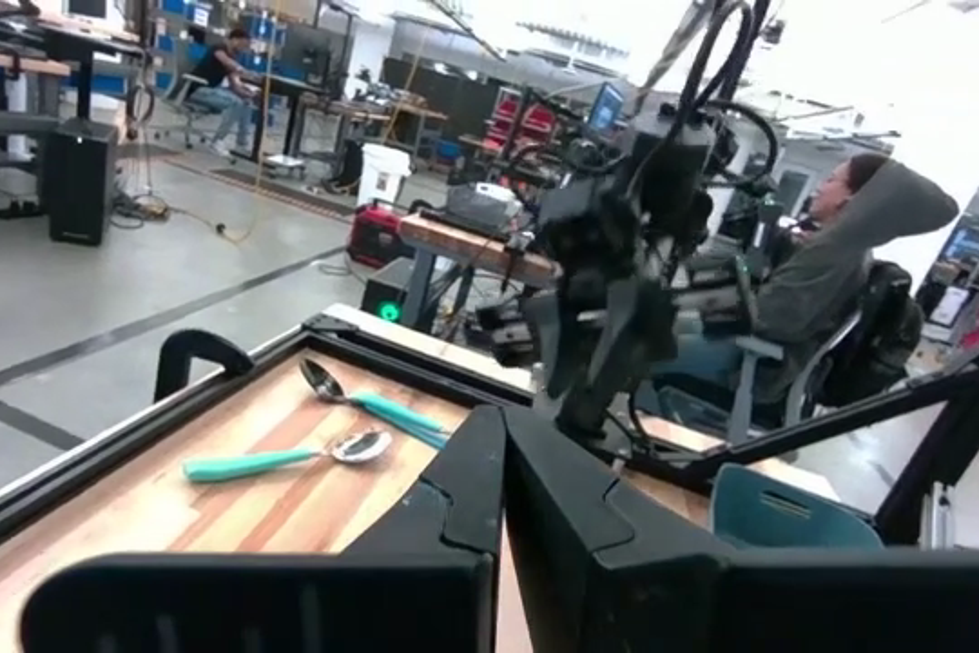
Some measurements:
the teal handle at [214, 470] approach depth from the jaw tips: 32.1 centimetres
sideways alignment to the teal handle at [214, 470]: left 20.7 centimetres
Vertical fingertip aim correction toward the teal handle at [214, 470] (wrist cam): down
